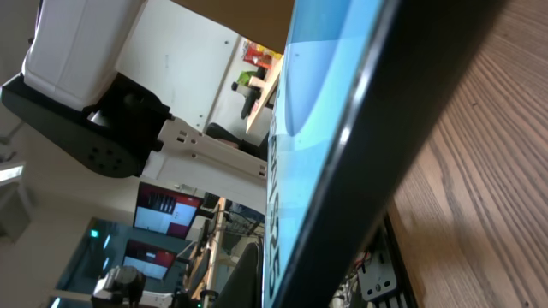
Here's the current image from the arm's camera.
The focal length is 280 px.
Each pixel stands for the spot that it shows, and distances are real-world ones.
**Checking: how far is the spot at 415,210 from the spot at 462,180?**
~8 cm

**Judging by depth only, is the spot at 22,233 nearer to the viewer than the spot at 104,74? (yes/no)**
No

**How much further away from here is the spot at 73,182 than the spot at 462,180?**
~306 cm

